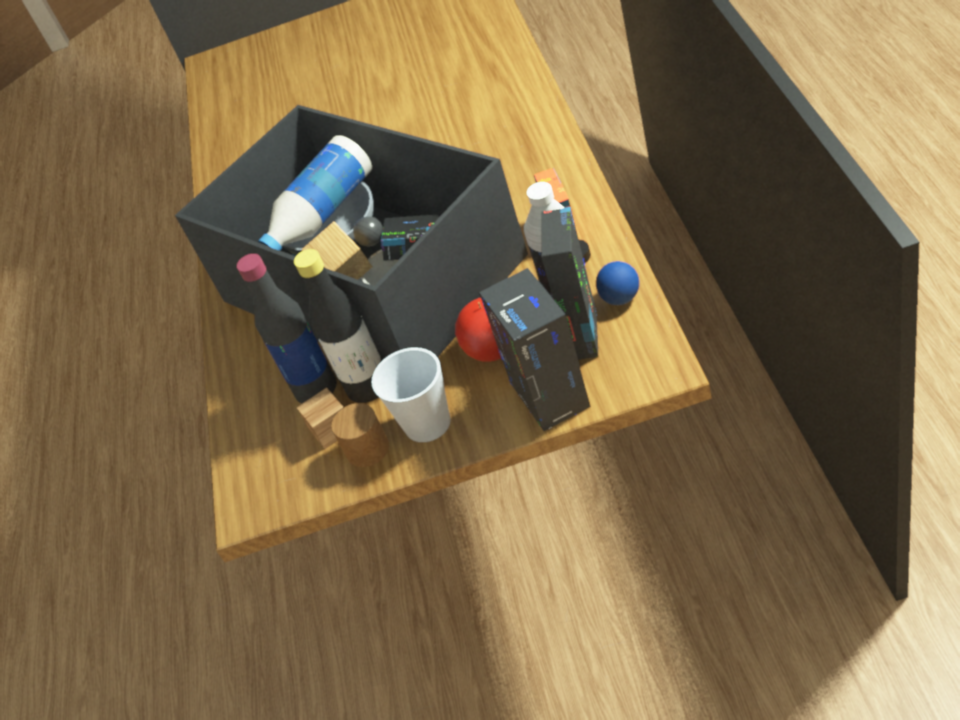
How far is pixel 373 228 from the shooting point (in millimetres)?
1536

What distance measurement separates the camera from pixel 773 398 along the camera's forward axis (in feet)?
7.054

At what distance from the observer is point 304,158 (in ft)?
5.741

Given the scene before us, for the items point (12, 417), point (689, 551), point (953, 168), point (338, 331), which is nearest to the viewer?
point (338, 331)

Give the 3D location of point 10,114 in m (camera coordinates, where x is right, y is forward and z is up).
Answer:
(-1.462, 3.623, 0.764)

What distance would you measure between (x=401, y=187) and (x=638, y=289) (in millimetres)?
406

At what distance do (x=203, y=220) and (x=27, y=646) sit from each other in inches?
40.66

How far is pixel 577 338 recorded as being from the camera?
1.438m

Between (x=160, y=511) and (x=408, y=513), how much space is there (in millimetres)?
533

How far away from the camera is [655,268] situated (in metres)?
2.457

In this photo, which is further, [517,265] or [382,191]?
[382,191]

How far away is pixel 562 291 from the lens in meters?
1.379

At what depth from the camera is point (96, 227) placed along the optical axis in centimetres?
308.2

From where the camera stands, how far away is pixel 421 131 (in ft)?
6.201

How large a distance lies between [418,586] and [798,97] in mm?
1064

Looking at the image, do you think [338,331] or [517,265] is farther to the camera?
[517,265]

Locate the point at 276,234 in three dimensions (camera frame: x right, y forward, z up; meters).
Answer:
(-0.274, 1.564, 0.169)
